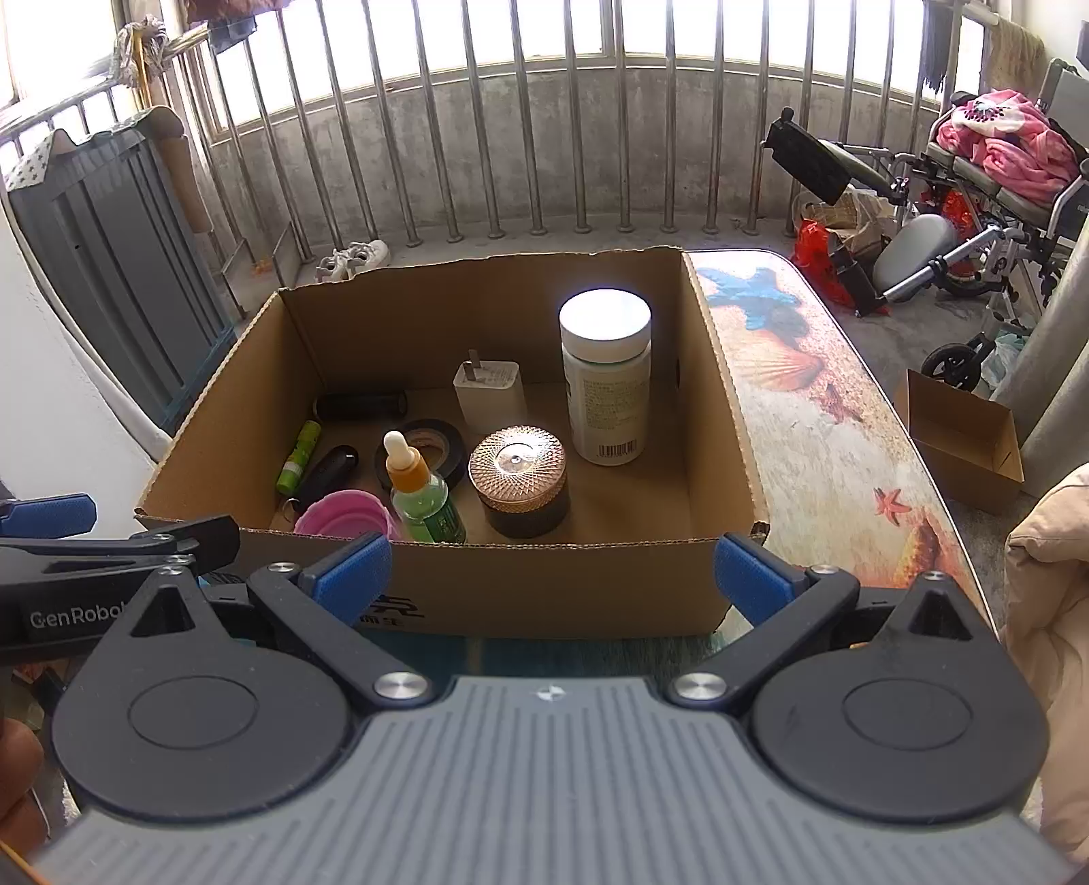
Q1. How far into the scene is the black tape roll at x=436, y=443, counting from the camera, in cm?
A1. 36.6 cm

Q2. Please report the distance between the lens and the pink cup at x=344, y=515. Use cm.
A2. 31.6 cm

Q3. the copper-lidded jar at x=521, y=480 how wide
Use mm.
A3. 56 mm

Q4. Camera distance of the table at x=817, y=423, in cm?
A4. 36.6 cm

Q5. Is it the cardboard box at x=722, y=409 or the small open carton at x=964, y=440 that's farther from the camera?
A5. the small open carton

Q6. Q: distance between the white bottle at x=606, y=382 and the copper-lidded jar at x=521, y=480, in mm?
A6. 76 mm

